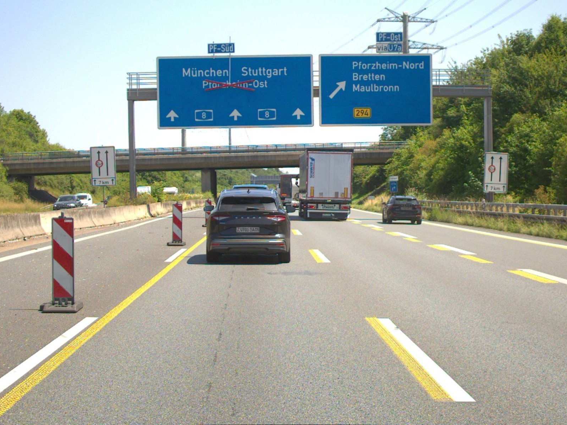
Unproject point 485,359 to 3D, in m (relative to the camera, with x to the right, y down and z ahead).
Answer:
(1.87, 1.36, 11.28)

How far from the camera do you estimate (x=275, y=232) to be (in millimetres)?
24992

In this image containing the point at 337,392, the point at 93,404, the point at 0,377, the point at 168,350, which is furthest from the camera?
the point at 168,350

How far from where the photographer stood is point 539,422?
809cm

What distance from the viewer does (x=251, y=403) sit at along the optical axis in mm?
8755

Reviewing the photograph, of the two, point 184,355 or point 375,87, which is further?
point 375,87

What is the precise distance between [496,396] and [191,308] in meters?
7.37

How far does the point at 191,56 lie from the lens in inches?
2844

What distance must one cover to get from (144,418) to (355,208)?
194 ft

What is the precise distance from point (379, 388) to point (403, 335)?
11.7 feet

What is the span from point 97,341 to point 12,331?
1.31 m

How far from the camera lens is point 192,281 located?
20.9 m

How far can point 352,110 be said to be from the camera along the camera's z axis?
72.4 metres

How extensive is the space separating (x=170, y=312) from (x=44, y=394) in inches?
245

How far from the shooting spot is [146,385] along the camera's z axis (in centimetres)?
954

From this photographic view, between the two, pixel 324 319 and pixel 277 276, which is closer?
pixel 324 319

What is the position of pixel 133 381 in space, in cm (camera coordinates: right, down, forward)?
(-122, 137, 991)

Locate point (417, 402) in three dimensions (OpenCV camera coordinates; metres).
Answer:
(0.98, 1.38, 8.87)

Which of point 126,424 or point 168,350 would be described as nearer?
point 126,424

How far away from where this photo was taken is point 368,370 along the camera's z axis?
10435mm

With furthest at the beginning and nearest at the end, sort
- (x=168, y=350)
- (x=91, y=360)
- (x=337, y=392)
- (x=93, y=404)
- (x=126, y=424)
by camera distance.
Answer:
(x=168, y=350) > (x=91, y=360) > (x=337, y=392) > (x=93, y=404) > (x=126, y=424)

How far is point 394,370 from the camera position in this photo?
34.1ft

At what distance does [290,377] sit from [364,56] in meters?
63.4
